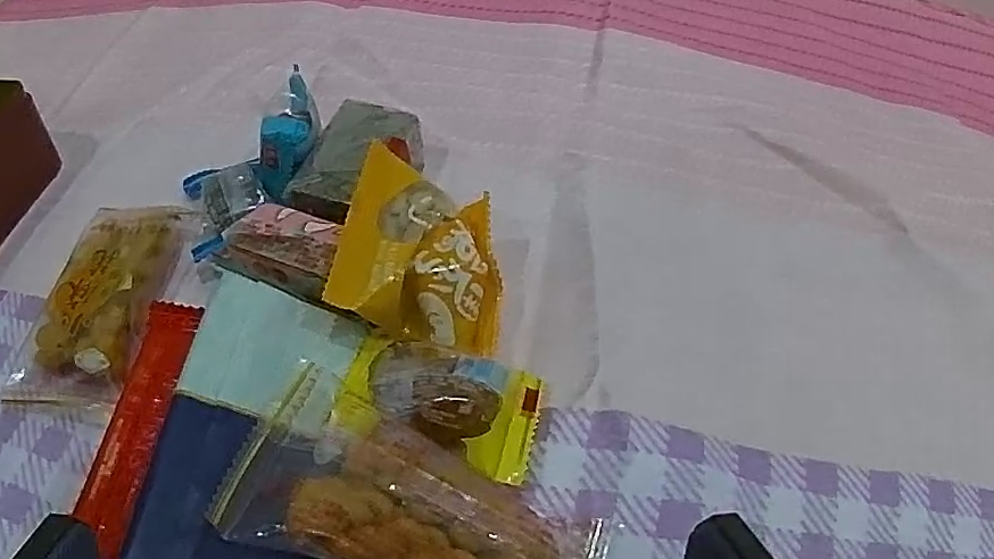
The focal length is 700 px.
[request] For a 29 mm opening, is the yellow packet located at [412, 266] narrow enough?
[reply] no
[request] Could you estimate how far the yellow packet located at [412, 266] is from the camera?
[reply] 21.5 cm
